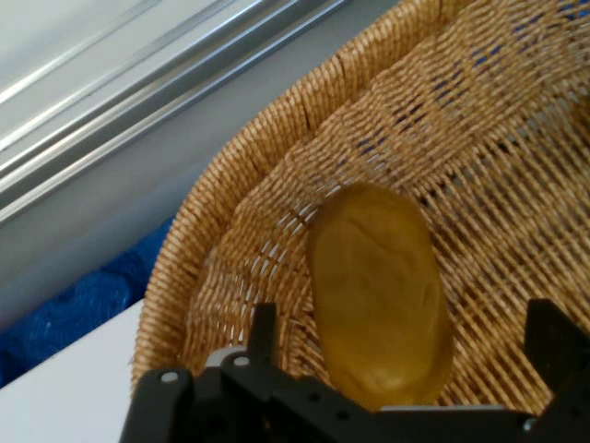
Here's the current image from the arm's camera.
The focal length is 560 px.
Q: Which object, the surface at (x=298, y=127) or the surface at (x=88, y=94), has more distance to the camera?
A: The surface at (x=88, y=94)
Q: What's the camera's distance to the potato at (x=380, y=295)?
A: 21 centimeters
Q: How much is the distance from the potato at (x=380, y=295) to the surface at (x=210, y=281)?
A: 7 centimeters
